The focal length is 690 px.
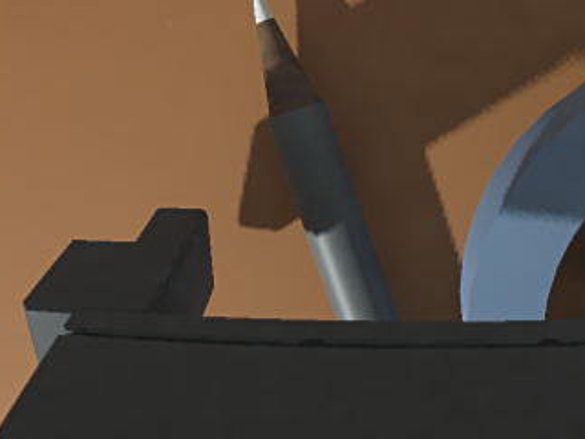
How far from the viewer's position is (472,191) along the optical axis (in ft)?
0.489

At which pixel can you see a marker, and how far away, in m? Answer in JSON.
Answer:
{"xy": [320, 182], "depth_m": 0.141}

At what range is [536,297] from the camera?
0.128m

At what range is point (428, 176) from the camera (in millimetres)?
150

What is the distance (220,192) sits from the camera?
0.523ft

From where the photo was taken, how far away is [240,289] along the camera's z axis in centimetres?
16.4

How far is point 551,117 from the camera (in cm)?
13.3
